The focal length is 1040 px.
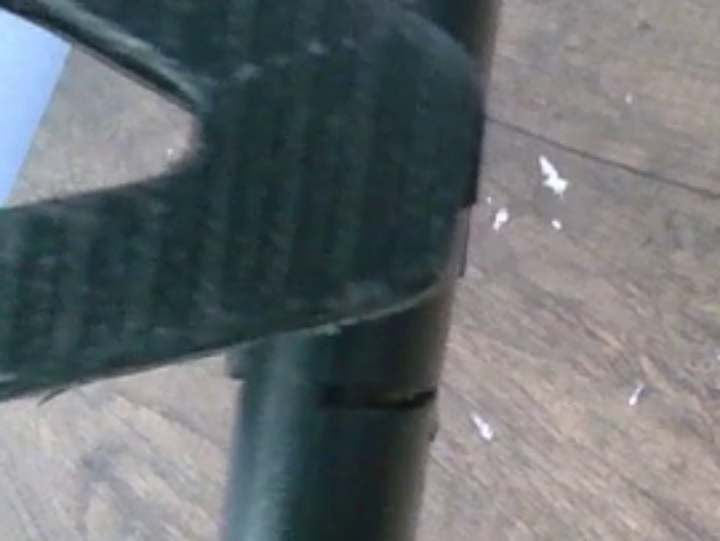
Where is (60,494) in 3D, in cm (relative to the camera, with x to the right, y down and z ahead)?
(-12.7, 9.6, 45.3)

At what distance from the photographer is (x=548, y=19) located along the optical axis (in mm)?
308

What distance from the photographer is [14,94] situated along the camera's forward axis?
60.2 cm

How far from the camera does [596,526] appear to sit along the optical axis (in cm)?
23.7

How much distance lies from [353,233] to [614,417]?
0.195 meters

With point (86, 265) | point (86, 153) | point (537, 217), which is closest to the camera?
point (86, 265)

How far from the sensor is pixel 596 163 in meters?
0.274

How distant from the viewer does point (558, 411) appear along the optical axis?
0.844ft

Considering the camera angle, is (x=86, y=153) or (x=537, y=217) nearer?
(x=537, y=217)

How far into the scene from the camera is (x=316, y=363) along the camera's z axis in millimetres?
68

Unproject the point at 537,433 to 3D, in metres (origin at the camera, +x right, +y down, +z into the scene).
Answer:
(0.045, 0.041, 0.260)

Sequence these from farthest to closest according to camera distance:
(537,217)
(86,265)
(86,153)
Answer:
1. (86,153)
2. (537,217)
3. (86,265)

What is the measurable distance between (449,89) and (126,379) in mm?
393

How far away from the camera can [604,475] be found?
0.239 meters

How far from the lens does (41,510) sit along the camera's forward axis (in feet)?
1.517

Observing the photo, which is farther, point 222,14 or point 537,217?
point 537,217

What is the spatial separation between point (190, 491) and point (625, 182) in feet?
0.647

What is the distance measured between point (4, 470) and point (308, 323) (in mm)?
481

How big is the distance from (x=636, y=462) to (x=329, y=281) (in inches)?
7.48

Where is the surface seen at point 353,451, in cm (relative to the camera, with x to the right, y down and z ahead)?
(0.0, 1.2, 6.8)

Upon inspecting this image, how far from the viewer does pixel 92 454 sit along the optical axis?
443 mm
